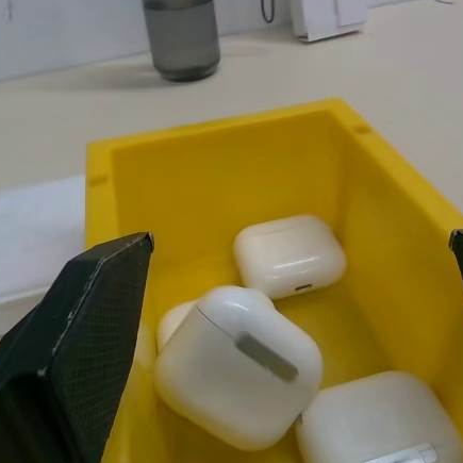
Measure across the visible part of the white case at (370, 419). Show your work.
True size ≈ 5.3 cm
Endpoints: (301, 419), (449, 419)
Size in pixels = 449 - 301 = 148 px
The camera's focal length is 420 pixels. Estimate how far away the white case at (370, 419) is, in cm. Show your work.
Distance = focal length · true size / size in pixels = 420 · 5.3 / 148 = 15.0 cm
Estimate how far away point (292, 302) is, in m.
0.218
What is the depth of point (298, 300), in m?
0.219
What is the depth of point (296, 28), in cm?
55.5
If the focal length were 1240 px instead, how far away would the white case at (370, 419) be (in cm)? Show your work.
Distance = focal length · true size / size in pixels = 1240 · 5.3 / 148 = 44.4 cm
